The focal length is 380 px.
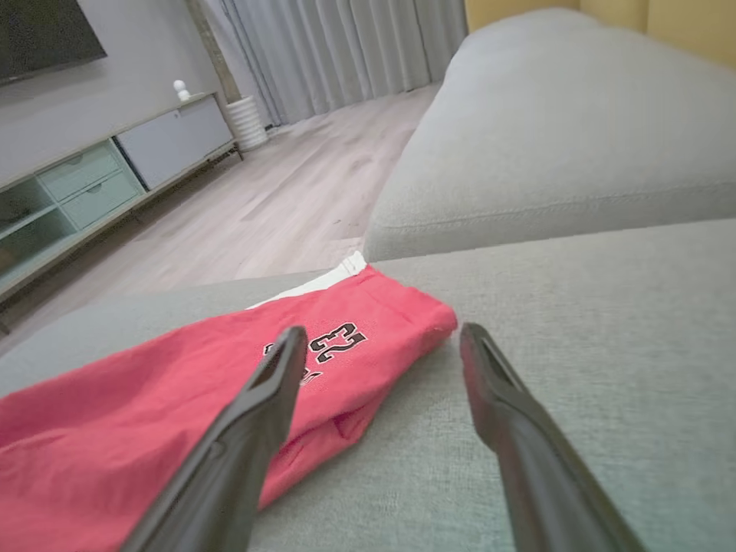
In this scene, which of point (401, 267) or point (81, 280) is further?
point (81, 280)

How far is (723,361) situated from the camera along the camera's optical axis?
153mm

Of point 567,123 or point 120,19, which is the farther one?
point 120,19

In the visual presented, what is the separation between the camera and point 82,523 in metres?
0.15

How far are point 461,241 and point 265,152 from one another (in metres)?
2.80

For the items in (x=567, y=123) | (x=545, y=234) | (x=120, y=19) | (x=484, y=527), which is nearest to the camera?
(x=484, y=527)

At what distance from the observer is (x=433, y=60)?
3.16 meters

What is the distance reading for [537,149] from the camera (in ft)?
1.54

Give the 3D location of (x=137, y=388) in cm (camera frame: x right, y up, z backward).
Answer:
(-14.1, -6.9, -22.8)

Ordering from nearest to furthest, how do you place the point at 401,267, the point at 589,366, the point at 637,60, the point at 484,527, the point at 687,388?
1. the point at 484,527
2. the point at 687,388
3. the point at 589,366
4. the point at 401,267
5. the point at 637,60

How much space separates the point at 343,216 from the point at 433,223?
3.334 ft

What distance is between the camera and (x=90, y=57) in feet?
7.20

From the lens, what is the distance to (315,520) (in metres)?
0.15

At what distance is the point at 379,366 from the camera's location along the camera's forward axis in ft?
0.58

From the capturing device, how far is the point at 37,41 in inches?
76.44

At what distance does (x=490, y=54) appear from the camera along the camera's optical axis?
46.63 inches

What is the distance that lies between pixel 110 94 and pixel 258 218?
1488 mm

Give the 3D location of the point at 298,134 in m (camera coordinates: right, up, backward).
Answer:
(-0.552, 1.126, -3.128)

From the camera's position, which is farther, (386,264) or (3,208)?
(3,208)

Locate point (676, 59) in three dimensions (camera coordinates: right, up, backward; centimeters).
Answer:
(51.5, 36.3, -62.3)

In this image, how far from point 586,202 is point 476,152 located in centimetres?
17.5

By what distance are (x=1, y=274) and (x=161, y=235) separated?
0.67 meters

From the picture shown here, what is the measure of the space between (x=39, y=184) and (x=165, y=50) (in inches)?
62.18
